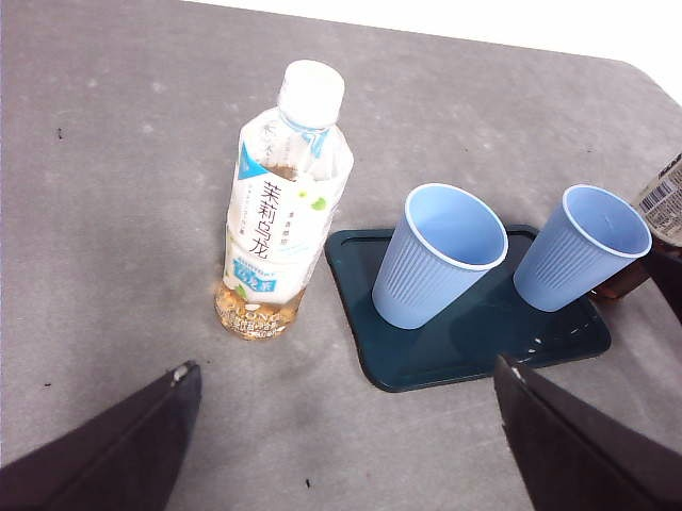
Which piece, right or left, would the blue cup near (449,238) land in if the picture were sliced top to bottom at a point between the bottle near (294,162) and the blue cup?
right
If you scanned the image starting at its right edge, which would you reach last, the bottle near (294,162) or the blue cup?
the bottle
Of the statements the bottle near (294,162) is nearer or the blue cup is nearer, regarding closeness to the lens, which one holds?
the bottle is nearer
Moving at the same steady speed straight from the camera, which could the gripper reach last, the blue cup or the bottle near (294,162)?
the blue cup
